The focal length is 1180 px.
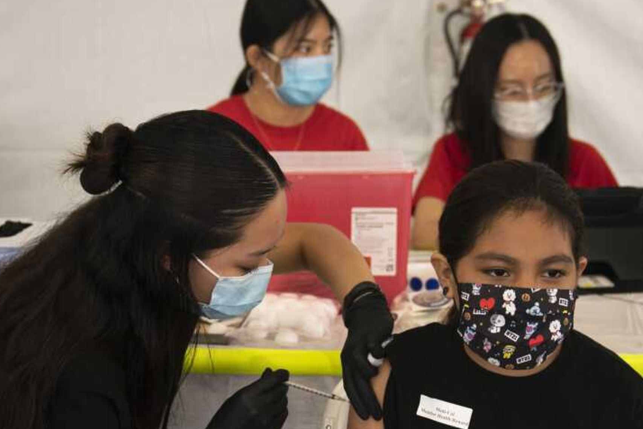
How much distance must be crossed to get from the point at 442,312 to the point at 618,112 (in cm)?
174

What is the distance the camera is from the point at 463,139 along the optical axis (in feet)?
8.86

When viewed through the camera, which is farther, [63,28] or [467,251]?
[63,28]

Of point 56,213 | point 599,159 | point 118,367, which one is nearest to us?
point 118,367

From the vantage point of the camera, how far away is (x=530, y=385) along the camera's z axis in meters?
1.58

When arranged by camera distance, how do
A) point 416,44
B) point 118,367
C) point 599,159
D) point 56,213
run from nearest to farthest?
point 118,367, point 56,213, point 599,159, point 416,44

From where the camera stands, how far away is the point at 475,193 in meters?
1.65

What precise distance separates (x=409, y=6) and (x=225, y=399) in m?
2.01

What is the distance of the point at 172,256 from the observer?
5.01ft

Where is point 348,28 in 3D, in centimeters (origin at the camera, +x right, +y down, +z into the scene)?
(9, -58, 373)

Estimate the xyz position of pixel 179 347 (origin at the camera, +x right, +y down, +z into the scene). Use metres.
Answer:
(-0.19, 0.18, 1.57)

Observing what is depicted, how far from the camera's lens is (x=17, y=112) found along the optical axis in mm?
3876

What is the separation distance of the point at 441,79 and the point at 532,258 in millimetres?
2198

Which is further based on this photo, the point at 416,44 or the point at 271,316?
the point at 416,44

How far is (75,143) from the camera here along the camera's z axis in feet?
12.7

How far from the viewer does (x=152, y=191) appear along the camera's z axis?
150cm

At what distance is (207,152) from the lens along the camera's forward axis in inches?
59.7

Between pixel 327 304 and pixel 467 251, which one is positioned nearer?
pixel 467 251

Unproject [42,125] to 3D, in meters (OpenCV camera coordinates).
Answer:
(-0.90, -0.28, 3.88)

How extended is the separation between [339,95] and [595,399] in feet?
7.62

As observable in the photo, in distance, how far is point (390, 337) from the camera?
1689 mm

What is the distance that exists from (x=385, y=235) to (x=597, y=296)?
0.46 metres

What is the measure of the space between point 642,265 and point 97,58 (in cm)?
210
